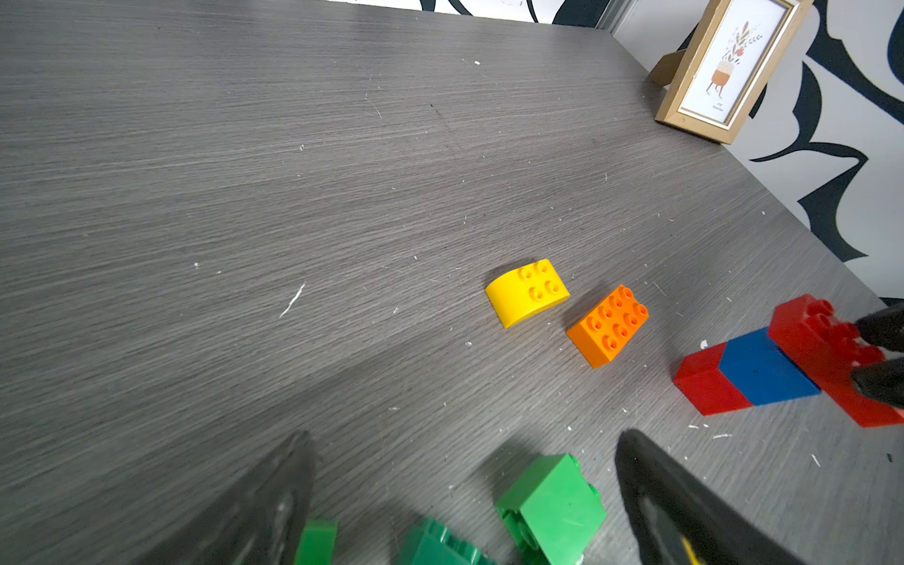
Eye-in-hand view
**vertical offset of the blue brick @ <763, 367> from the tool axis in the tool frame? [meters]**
0.054 meters down.

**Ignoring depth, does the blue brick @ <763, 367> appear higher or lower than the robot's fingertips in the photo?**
Higher.

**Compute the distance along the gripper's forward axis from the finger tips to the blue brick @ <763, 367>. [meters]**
0.091 meters.

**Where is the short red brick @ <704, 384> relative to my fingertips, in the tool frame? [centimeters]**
18.2 centimeters right, then 8.9 centimeters down, then 11.2 centimeters forward.

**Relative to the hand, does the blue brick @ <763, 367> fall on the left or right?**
Right.

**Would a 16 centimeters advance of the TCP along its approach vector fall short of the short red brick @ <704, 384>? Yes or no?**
No.

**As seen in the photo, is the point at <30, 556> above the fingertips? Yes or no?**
No.

